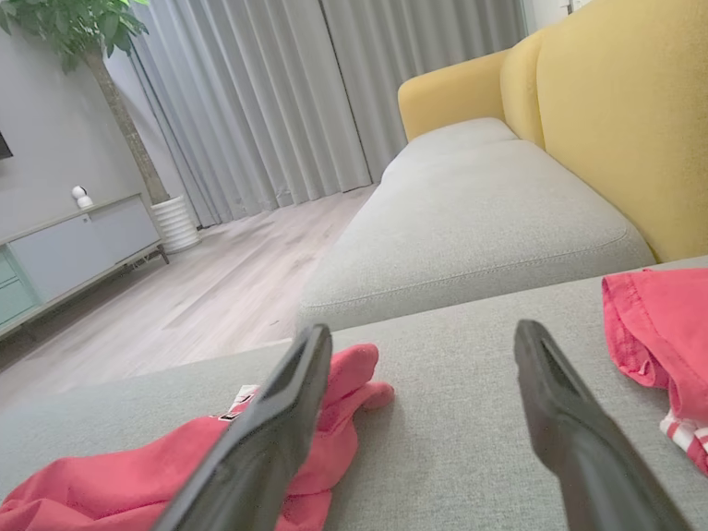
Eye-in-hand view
Please tell me whether pixel 4,353 or pixel 390,146 is farther from the camera. pixel 390,146
I need to know: is pixel 180,240 nearer the camera than pixel 617,29 is? No.
Which of these two is further from the camera: pixel 460,112, pixel 119,153? pixel 119,153
Estimate depth: pixel 503,32. Give it in metres. Number only. 3.37
